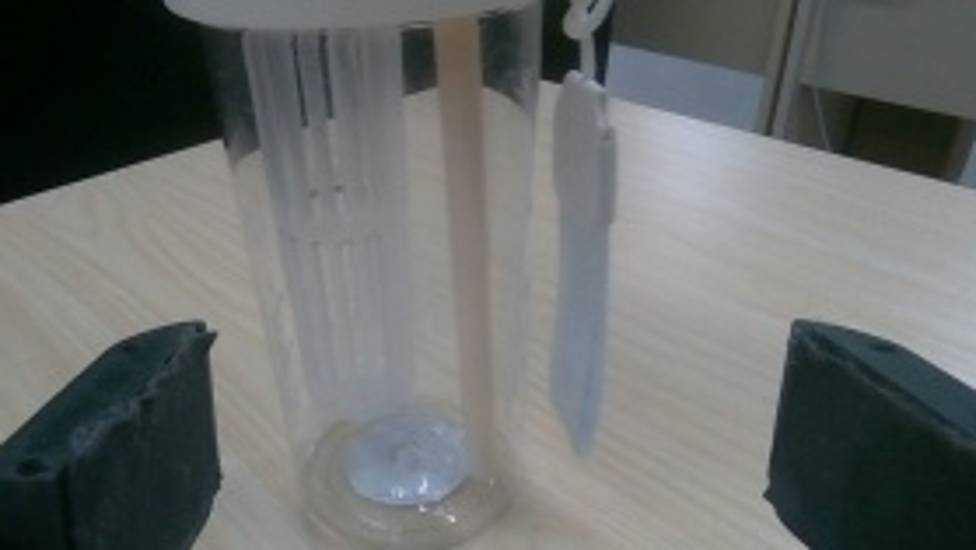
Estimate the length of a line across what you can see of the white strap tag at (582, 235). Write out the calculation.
Real size ~ 9.4 cm
Edges: (580, 450), (585, 78)
Size in pixels = sqrt((585 - 580)**2 + (450 - 78)**2) = 372 px
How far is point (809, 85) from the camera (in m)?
1.584
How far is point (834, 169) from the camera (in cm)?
42.5
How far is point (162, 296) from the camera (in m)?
0.343
